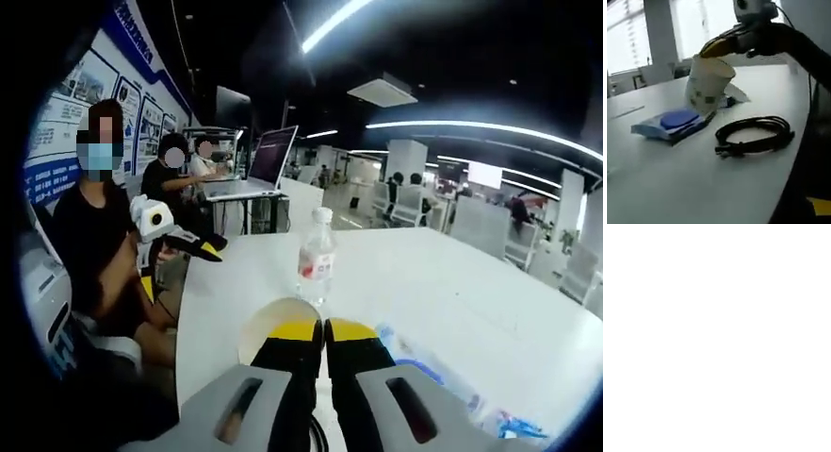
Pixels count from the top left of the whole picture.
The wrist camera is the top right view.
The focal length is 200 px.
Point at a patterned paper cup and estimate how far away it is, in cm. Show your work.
Location: (708, 83)
Endpoints: (702, 117), (716, 57)
Size in pixels = √((716 − 702)² + (117 − 57)²) = 62 px
Physical size ≈ 9.9 cm
Distance from the camera = focal length × physical size ÷ size in pixels = 200 × 9.9 ÷ 62 = 31.9 cm
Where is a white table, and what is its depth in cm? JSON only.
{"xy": [664, 210], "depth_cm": 19.2}
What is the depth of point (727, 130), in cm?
37.3
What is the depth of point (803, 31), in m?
2.056
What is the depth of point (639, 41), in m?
3.706
